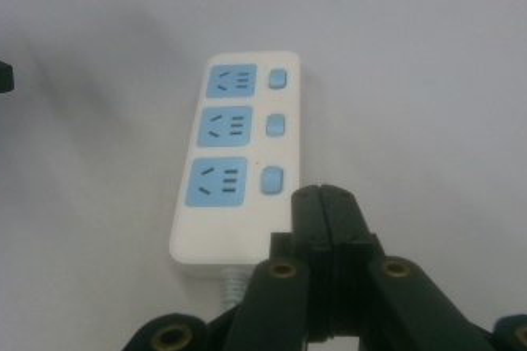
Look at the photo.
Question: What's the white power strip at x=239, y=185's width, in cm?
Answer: 6.9 cm

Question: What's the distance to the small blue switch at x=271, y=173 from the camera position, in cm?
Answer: 20.2 cm

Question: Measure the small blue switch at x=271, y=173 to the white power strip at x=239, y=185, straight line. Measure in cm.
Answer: 2.0 cm

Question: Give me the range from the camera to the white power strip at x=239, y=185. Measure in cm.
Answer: 20.1 cm

